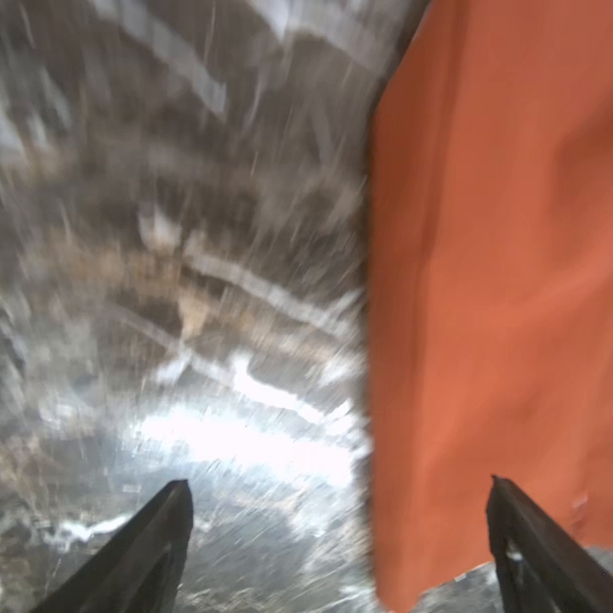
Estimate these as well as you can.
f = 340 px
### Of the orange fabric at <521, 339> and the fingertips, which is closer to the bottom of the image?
the fingertips

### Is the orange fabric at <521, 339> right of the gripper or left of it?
right

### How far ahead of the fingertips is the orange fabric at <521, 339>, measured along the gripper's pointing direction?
3.8 in

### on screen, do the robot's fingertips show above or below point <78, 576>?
above

